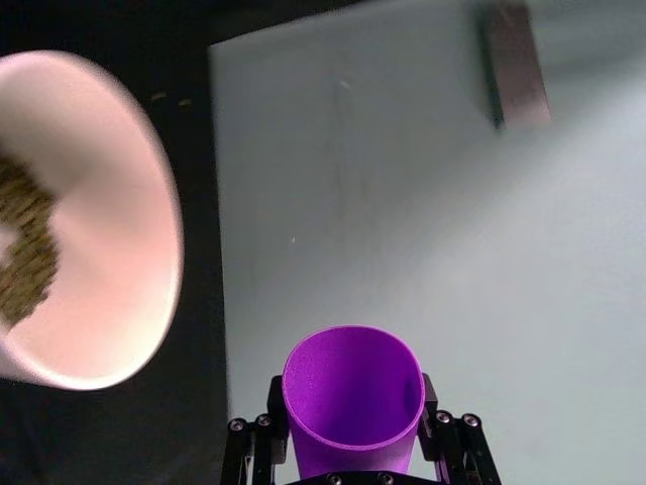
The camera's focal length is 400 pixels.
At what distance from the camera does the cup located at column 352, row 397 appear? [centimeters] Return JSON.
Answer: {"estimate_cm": 16.6}
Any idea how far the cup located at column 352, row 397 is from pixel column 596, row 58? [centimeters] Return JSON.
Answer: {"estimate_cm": 93.2}
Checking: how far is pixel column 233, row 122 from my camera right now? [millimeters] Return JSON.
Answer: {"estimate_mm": 871}
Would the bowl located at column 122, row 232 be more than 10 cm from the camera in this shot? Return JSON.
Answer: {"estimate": true}
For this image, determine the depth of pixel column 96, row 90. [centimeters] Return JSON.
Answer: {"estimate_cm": 17.4}
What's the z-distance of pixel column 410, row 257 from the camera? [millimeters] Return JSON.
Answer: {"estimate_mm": 775}
